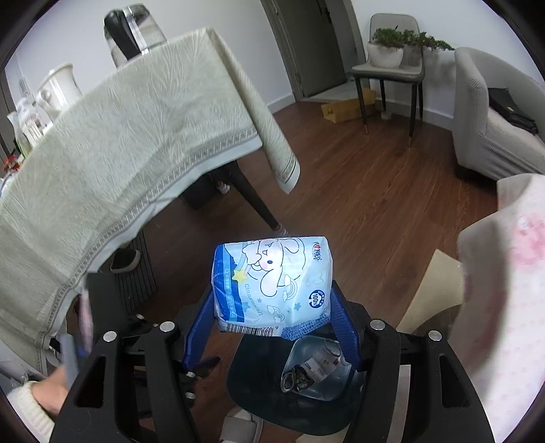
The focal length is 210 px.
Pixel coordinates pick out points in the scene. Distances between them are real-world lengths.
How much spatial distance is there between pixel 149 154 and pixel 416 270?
77.7cm

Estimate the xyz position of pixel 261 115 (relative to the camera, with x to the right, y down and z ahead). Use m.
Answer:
(-0.022, -0.234, 0.383)

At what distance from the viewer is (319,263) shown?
0.112 meters

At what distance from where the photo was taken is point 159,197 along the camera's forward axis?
357 millimetres

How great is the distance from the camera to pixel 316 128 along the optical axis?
134.5 cm

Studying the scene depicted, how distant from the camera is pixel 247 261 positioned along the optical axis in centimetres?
11.5

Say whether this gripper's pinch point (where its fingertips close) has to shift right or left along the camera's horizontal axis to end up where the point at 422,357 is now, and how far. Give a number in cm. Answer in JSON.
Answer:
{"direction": "right", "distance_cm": 5.9}

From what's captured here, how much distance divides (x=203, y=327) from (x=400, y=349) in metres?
0.085

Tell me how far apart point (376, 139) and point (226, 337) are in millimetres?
1266

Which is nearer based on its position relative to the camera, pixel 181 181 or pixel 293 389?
pixel 181 181

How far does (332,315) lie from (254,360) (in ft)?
1.164

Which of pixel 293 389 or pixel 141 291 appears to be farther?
pixel 141 291

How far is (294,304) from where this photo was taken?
105mm

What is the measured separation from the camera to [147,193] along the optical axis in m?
0.338

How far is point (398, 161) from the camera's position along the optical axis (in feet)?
2.925

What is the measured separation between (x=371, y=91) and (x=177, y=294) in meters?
1.764

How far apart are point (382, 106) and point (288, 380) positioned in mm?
1713

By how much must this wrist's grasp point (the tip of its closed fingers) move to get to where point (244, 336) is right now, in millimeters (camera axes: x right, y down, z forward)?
(-49, 151, 202)

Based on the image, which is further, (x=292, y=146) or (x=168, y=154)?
(x=292, y=146)

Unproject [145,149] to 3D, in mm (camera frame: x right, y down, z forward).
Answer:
(-224, -142, 301)

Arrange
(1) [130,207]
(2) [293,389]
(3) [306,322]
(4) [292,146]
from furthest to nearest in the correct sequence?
(4) [292,146]
(2) [293,389]
(1) [130,207]
(3) [306,322]

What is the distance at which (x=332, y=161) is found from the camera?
1.037 m

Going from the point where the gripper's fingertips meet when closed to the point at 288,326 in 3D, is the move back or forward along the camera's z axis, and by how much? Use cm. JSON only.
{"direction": "back", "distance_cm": 2.6}

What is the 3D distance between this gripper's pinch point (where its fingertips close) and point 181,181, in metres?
0.333

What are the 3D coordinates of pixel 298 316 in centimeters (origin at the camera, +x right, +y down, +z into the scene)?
(1.4, 4.6, 10.4)

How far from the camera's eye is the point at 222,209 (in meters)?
1.048

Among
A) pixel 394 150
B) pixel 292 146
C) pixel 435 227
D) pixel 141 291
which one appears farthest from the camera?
pixel 292 146
